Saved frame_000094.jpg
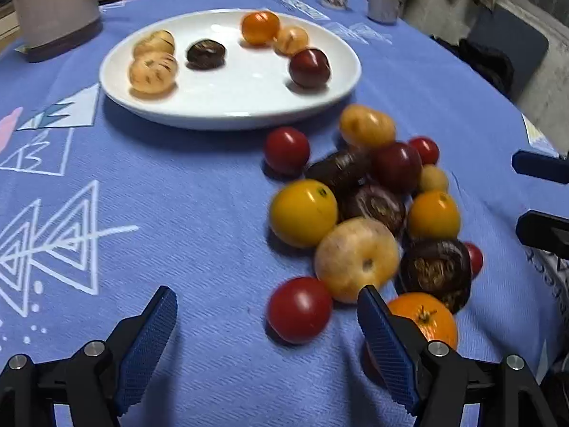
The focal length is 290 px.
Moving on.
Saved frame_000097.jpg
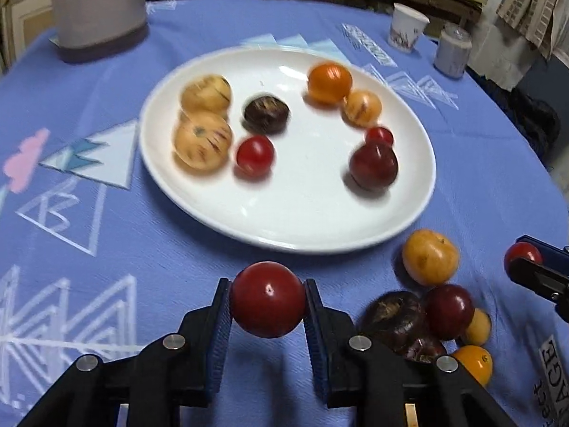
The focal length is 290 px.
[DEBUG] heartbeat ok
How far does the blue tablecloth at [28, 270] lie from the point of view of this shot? About 16.5 cm.
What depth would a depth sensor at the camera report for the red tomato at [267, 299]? 10.1 cm, roughly.
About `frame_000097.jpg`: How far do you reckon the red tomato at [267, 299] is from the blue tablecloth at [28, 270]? About 19.3 cm apart.
